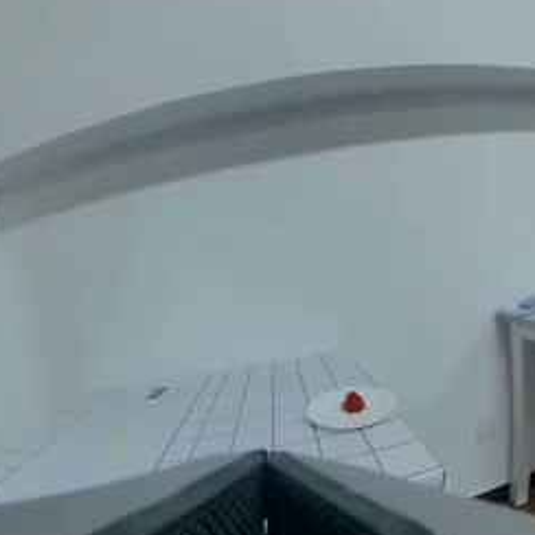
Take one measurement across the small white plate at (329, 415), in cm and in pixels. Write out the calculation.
Actual size ≈ 15.3 cm
Opposite edges: (305, 408), (395, 408)
Apparent size = 395 - 305 = 90 px
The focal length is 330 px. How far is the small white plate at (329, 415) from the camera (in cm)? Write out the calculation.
Distance from the camera = focal length · actual size / apparent size = 330 · 15.3 / 90 = 56.1 cm
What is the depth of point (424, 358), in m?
0.939
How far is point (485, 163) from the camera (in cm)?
89.9
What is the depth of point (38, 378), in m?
0.937
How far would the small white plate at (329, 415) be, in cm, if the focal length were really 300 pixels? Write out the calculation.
Distance from the camera = focal length · actual size / apparent size = 300 · 15.3 / 90 = 51.0 cm
